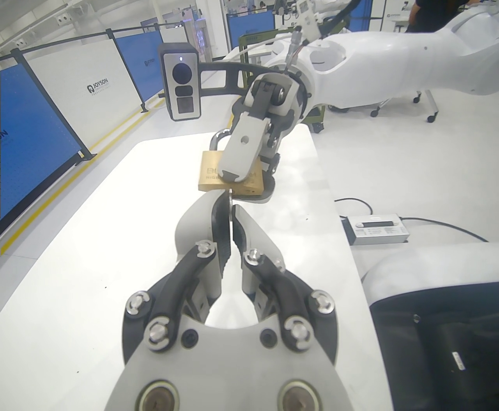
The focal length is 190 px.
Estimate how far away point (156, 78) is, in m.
3.281
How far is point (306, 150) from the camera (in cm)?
46.7
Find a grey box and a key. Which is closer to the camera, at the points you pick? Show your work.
Grey box: pixel (376, 229), depth ≈ 86.9 cm
Key: pixel (230, 196), depth ≈ 12.5 cm
Comparison: 12.5 < 86.9
Closer to the camera: key
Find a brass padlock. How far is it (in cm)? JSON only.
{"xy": [212, 174], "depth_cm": 12.5}
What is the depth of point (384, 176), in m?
1.214
